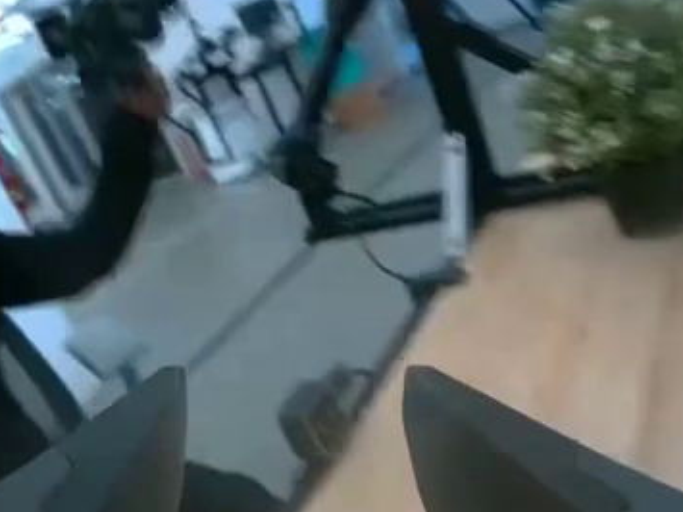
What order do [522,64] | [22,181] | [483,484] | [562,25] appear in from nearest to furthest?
[483,484] < [562,25] < [522,64] < [22,181]

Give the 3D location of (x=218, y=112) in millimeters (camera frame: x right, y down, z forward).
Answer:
(-880, -1009, 4363)

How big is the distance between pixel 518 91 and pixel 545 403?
0.29 metres

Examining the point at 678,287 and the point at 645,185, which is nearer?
the point at 678,287

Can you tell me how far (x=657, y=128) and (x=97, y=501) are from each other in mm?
549

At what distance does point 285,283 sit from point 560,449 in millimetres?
2789

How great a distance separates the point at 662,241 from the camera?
605mm

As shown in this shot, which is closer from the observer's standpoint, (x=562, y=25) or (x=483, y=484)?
(x=483, y=484)

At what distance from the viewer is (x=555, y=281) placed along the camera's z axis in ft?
1.99

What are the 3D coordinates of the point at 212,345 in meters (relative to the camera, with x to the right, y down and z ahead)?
(-0.540, 0.372, 2.535)

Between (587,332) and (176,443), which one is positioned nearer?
(176,443)

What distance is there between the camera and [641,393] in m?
0.44

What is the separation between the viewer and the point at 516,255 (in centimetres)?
68.2

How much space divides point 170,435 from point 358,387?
0.47m

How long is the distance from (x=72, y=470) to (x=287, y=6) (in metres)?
4.49

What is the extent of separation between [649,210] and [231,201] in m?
3.74

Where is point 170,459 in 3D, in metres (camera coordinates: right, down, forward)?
(-0.024, 0.029, 0.084)

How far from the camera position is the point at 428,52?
73.1 cm

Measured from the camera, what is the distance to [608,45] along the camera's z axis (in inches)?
20.49

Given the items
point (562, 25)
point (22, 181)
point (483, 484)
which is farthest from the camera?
point (22, 181)

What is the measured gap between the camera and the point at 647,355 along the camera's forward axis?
47.0 centimetres

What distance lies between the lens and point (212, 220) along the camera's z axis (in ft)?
13.25

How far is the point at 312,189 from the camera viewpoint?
91.3 cm
